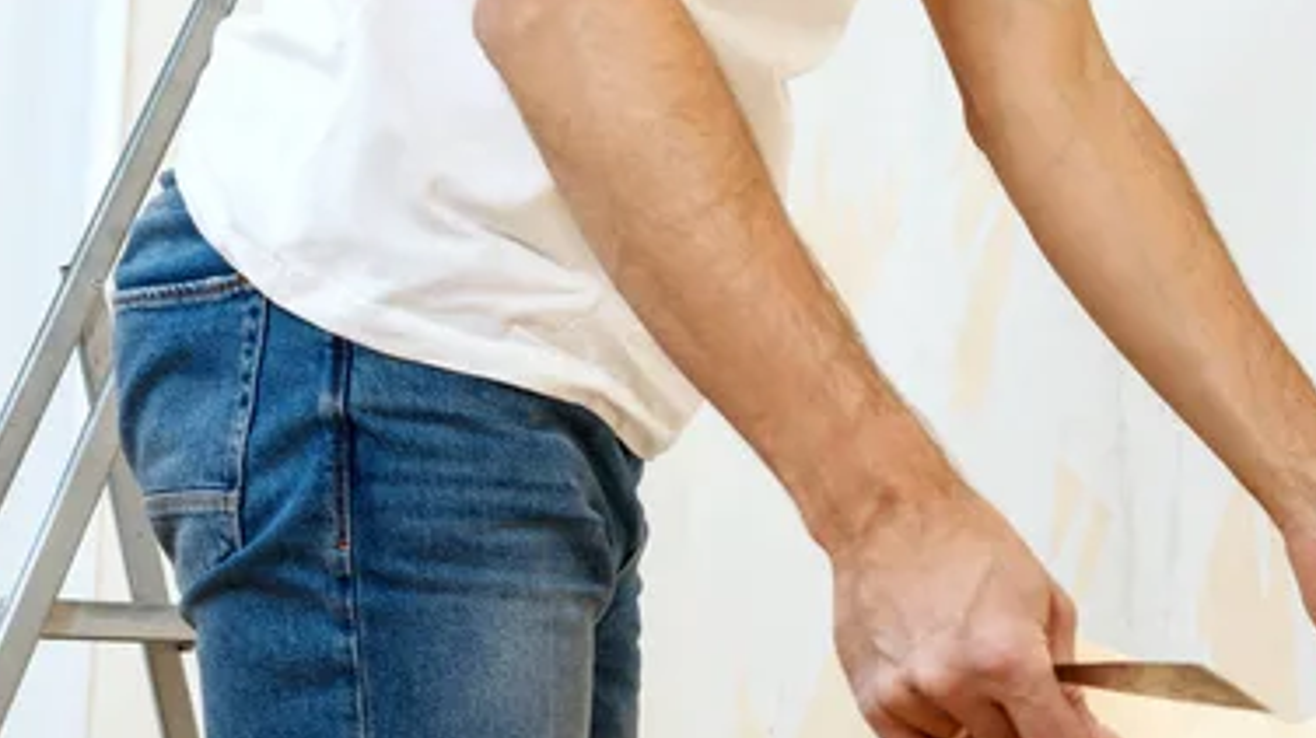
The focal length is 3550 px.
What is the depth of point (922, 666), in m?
1.37
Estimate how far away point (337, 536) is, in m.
1.48
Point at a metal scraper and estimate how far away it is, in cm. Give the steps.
Location: (1160, 680)
Opposite edges: (1055, 669), (1265, 708)
Size in the image = √((1265 − 1055)² + (708 − 669)²) = 214 px
Real size ≈ 8.8 cm
Distance from the camera = focal length × real size ÷ size in the image = 3550 × 8.8 ÷ 214 = 146.0 cm
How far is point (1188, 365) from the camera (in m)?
1.76
